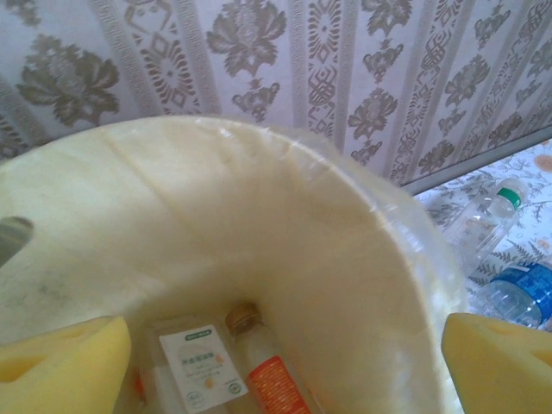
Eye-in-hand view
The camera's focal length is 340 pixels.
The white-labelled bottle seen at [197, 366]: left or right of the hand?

That's left.

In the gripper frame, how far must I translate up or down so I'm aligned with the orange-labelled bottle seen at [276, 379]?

Move 22.4 cm down.

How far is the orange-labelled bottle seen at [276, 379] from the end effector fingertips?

Something like 27.0 cm.

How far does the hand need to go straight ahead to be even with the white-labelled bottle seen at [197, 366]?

15.4 cm ahead.

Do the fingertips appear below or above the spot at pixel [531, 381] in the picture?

The fingertips appear above the spot at pixel [531, 381] in the picture.

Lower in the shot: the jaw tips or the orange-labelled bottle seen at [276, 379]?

The orange-labelled bottle seen at [276, 379] is lower in the shot.

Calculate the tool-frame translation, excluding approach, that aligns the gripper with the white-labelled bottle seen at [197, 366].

Move the gripper 8.2 cm left and 20.9 cm down.

